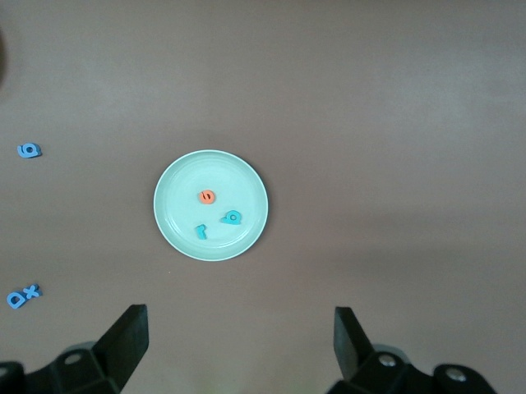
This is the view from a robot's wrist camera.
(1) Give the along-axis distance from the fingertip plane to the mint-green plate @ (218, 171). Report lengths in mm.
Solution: 408 mm forward.
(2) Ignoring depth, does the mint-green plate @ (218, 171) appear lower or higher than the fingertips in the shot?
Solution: The mint-green plate @ (218, 171) is higher in the shot.
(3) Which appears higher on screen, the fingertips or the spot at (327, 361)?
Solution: The fingertips are higher in the image.
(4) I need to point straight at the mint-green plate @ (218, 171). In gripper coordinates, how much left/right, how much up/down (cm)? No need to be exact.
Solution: You'd move 7 cm left and 6 cm up.
